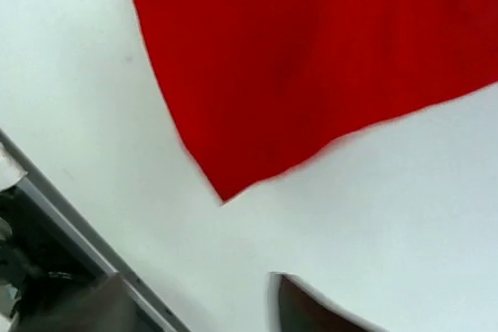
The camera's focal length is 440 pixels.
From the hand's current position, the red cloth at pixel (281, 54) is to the right.
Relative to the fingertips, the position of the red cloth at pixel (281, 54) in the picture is higher.
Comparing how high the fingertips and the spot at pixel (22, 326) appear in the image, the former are higher.
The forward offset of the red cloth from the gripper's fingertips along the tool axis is 12.8cm.
